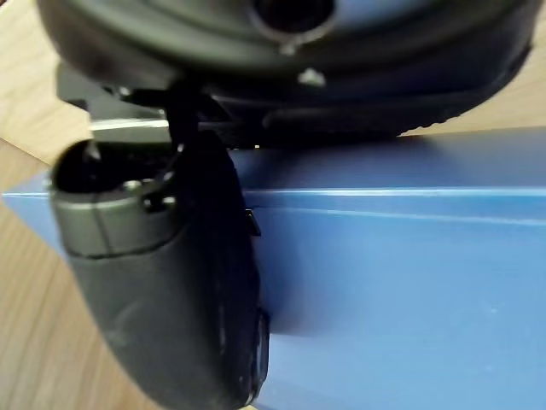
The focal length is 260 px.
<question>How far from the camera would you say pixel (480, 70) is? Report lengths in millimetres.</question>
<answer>From where the picture was taken, pixel (480, 70) is about 47 millimetres away.</answer>
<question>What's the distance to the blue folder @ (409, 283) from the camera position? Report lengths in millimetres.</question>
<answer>Along the camera's viewing axis, the blue folder @ (409, 283) is 71 millimetres out.</answer>
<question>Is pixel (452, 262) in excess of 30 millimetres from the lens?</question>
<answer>Yep</answer>
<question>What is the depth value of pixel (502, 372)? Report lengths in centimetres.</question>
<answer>The distance from the camera to pixel (502, 372) is 8.0 centimetres.</answer>
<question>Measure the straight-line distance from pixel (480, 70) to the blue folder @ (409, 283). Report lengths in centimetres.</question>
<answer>The distance from pixel (480, 70) to the blue folder @ (409, 283) is 5.2 centimetres.</answer>
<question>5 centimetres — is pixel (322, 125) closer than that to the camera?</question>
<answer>Nope</answer>
